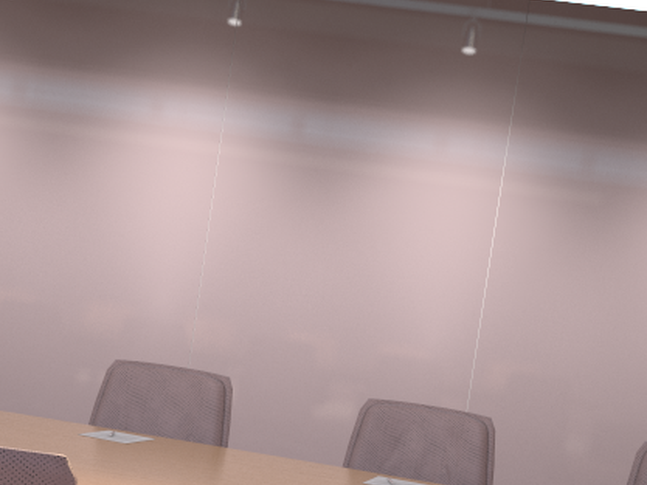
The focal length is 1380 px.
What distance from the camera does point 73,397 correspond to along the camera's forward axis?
7659mm

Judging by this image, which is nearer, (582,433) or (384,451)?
(384,451)

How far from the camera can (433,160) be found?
7.62 metres

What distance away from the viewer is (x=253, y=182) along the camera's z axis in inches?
302

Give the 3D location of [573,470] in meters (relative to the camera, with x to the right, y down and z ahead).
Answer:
(1.36, 1.24, 7.50)

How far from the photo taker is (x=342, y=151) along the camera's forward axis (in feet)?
25.1

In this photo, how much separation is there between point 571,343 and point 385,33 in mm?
1967

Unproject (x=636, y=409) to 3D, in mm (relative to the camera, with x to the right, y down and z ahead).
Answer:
(1689, 908, 7496)

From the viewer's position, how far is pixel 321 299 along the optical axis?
7614 millimetres

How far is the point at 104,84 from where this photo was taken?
25.4ft

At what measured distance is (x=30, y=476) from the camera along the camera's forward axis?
7.56 ft

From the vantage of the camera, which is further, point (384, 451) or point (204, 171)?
point (204, 171)

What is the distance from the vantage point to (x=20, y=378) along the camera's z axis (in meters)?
7.68

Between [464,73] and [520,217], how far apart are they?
2.75 ft

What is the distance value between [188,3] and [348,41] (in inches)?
35.8

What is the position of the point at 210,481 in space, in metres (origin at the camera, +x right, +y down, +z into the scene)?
(-0.30, 0.64, 3.65)

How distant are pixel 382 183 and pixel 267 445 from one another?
158 centimetres

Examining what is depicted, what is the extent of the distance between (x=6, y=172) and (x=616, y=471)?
3.76 metres

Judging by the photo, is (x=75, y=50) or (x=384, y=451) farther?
(x=75, y=50)

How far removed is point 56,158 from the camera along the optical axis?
773 cm

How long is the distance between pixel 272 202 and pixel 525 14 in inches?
66.5
